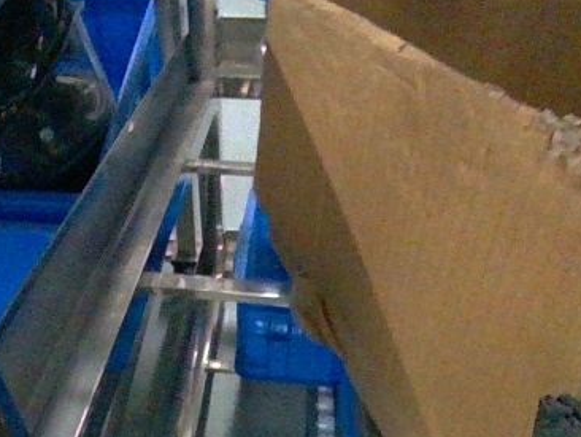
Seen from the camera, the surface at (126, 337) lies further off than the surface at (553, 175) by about 26.2 centimetres.
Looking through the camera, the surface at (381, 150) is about 27.7 centimetres away.
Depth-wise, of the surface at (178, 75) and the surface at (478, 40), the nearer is the surface at (478, 40).
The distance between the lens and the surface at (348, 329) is 34.2 centimetres.
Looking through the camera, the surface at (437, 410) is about 26.4 centimetres away.
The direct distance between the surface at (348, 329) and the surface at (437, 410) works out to 8.6 centimetres.
